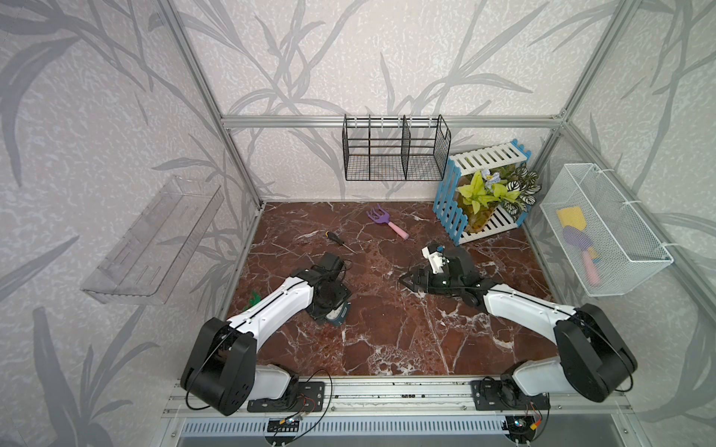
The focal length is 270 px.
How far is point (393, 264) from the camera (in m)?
1.03
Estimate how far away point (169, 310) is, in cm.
75.3
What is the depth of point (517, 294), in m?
0.58
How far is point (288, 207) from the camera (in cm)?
122.4
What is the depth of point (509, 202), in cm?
87.3
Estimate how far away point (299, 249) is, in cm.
107.0
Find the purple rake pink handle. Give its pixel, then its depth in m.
(382, 216), 1.181 m
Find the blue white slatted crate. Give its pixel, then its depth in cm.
(448, 205), 105.3 cm
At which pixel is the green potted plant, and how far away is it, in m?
(511, 189), 0.899 m
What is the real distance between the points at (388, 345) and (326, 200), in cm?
68.6
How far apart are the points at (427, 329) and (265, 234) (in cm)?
72.5
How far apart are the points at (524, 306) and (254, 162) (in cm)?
105.6
